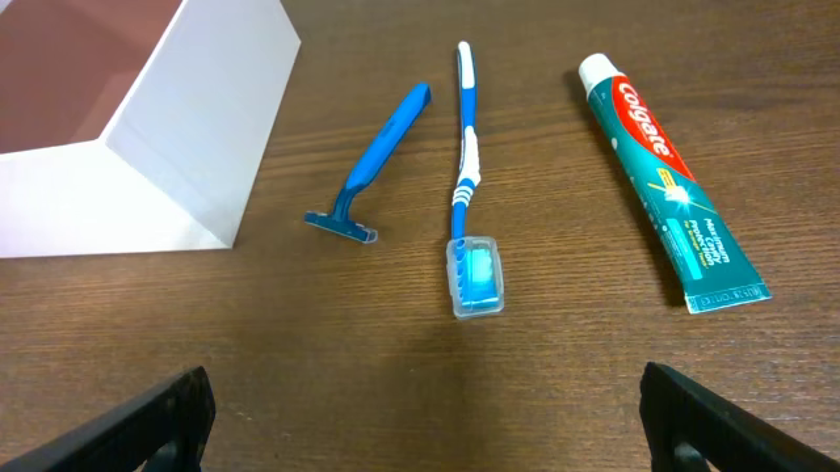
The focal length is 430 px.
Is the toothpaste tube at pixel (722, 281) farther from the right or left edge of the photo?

Left.

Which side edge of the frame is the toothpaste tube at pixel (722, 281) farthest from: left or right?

Left.

